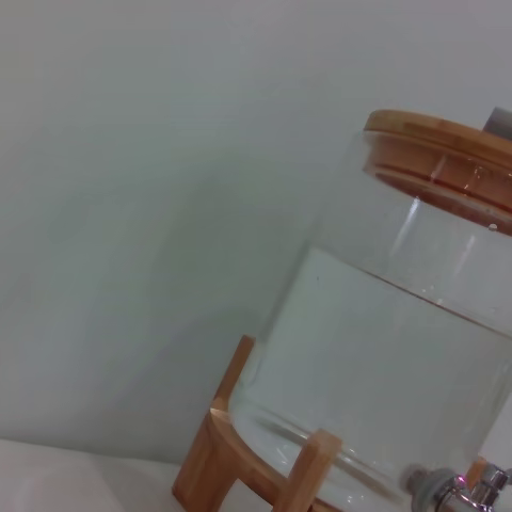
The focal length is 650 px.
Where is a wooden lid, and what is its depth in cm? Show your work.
Pixel: (443, 144)
Edges: (430, 203), (459, 123)
Size in the image = √((459 - 430)² + (203 - 123)²) = 85 px
Real size ≈ 4.3 cm
Depth = focal length × real size / size in the image = 650 × 4.3 / 85 = 32.9 cm
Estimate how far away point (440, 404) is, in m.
0.361
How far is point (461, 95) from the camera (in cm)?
54.9
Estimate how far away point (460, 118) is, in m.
0.556
